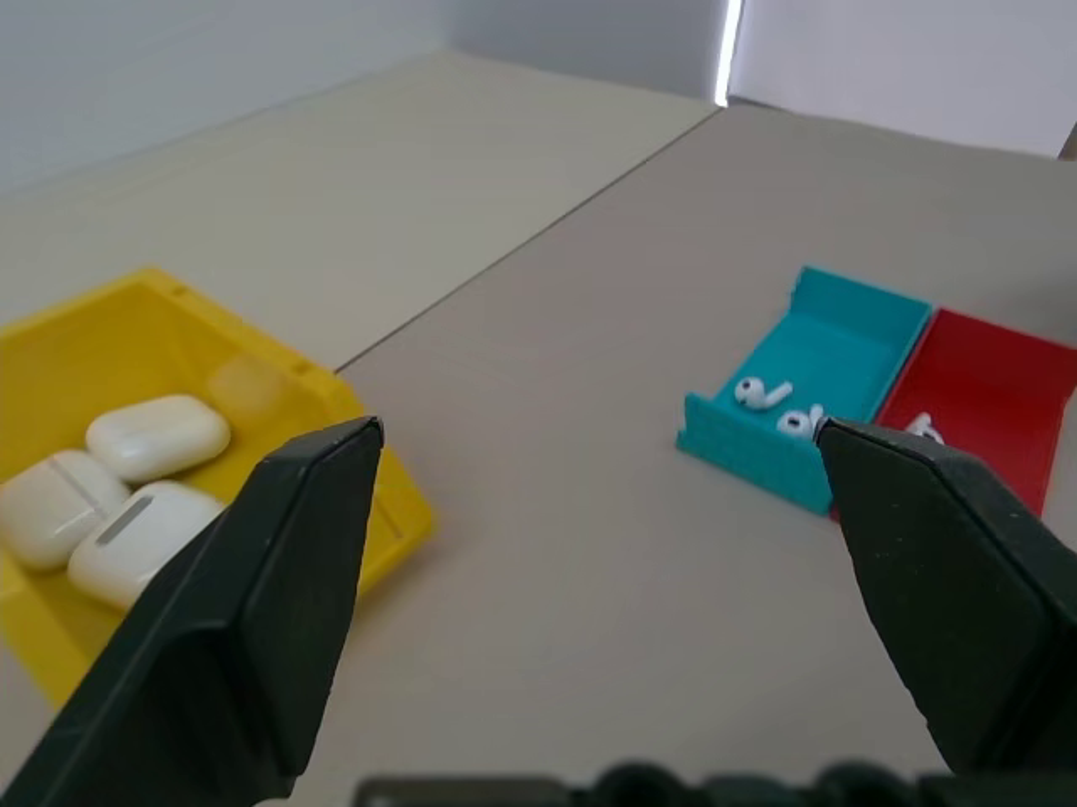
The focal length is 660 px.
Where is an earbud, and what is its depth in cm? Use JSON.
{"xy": [749, 394], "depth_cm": 31.5}
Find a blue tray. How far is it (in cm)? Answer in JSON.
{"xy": [847, 335], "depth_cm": 36.6}
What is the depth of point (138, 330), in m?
0.288
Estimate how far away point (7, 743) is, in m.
0.205
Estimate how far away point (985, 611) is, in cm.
6.5
